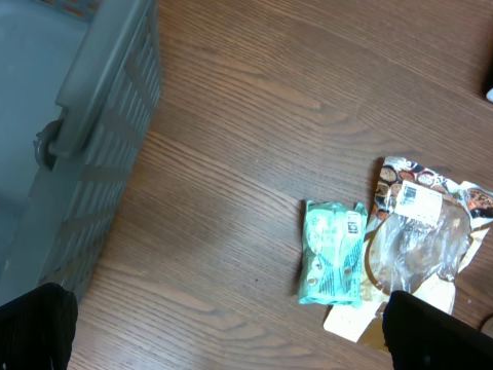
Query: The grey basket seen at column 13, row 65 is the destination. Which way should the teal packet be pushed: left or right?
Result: left
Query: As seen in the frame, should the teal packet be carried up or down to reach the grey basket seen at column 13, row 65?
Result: up
